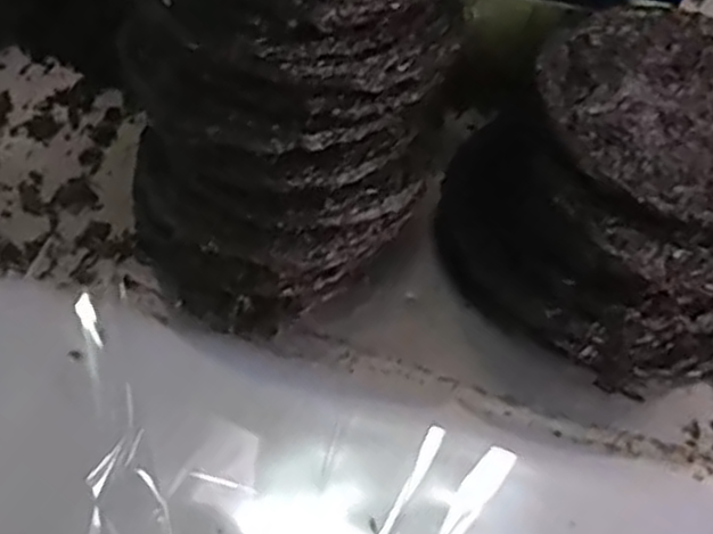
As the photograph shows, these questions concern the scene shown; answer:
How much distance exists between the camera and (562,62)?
0.60m

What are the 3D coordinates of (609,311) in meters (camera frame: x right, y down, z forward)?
(0.168, 0.029, 0.591)

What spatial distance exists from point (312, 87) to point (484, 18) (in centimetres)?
27.1

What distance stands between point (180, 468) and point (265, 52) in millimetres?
271

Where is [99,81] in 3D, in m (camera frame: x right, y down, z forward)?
(-0.233, -0.168, 0.736)

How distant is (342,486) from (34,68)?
466 mm

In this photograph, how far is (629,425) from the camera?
593 mm

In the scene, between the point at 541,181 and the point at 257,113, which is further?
the point at 541,181

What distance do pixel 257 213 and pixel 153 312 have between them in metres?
0.12

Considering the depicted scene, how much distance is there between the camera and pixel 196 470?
54.7cm

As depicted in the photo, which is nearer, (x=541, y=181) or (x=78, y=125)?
(x=541, y=181)

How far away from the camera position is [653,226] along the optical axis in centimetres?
53.7

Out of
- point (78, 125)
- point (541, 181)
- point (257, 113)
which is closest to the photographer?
point (257, 113)

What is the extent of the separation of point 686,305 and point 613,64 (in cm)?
17.5

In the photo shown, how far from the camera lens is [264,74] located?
48.3 centimetres

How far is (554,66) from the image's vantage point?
59.0cm

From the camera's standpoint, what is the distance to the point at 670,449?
58.6 centimetres

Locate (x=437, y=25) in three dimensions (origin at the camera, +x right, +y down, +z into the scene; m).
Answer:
(0.051, -0.155, 0.540)

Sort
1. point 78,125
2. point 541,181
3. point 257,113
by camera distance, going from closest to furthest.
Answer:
point 257,113 → point 541,181 → point 78,125

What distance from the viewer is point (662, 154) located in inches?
22.15

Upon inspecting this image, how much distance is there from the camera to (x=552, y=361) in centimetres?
62.1

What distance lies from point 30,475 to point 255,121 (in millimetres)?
270
